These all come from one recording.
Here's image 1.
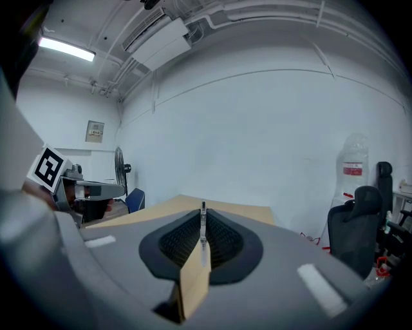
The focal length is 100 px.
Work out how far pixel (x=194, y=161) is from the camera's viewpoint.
approximately 106.3 centimeters

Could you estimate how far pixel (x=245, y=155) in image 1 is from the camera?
approximately 82.7 centimeters

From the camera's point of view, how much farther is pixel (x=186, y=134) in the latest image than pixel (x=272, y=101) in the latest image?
approximately 41.5 centimeters

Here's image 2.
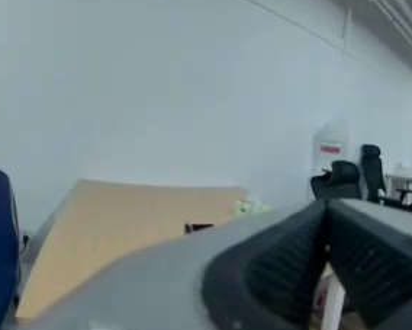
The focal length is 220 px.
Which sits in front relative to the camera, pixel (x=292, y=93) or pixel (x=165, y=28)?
pixel (x=165, y=28)

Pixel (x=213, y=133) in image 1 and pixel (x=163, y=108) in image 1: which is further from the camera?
pixel (x=163, y=108) in image 1

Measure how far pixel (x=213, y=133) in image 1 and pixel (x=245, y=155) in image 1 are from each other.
approximately 38.8 centimeters

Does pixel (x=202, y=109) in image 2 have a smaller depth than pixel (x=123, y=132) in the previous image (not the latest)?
yes

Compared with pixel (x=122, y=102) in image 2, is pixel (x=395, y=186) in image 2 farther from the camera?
yes

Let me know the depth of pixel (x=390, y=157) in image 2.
approximately 229.0 centimeters

